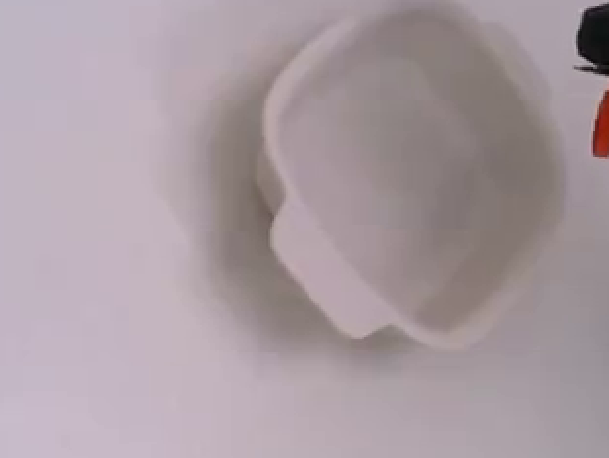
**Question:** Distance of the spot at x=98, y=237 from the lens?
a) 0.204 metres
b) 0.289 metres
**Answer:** b)

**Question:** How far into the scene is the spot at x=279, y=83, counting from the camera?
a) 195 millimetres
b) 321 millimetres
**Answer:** b)

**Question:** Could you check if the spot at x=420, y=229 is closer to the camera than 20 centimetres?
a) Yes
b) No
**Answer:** b)

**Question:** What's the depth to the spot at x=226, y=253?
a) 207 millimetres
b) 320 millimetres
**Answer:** b)

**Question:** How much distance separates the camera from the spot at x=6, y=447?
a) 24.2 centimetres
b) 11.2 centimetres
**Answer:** a)

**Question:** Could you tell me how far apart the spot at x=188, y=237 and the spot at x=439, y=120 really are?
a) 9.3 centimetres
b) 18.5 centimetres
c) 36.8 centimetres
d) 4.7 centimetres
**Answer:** b)

